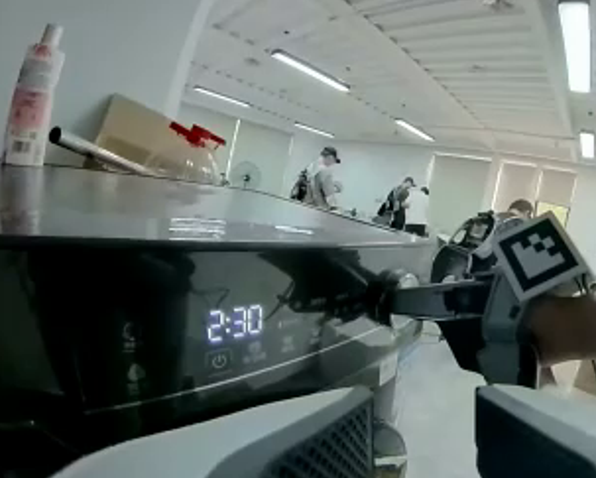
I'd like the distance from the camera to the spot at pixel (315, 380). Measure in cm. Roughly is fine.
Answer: approximately 26cm
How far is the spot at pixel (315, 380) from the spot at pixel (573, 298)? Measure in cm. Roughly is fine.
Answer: approximately 24cm
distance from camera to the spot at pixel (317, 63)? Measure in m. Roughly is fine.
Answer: approximately 3.98m
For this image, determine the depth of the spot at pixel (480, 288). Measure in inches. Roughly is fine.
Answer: approximately 8in
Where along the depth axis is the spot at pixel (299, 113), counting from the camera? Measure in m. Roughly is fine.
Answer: approximately 5.55m
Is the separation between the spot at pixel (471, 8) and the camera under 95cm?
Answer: no
